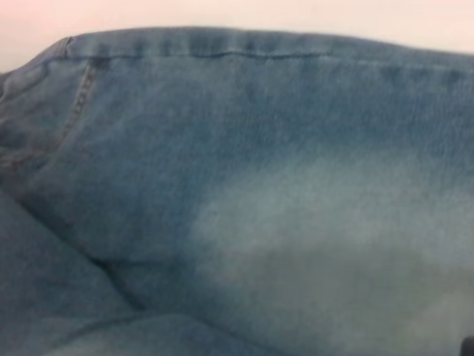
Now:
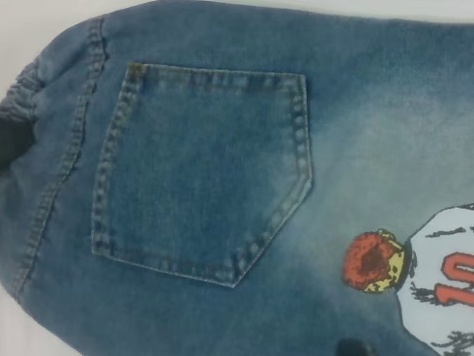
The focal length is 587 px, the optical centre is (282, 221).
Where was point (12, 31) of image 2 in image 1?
out of view
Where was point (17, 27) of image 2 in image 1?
out of view
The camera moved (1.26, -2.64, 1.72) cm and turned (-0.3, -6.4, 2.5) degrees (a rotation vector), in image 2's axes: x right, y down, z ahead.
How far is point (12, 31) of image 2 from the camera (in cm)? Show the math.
In image 1: out of view, so can't triangulate
Depth ≈ 54.9 cm
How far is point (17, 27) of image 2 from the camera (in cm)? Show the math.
In image 1: out of view, so can't triangulate
Depth ≈ 54.7 cm
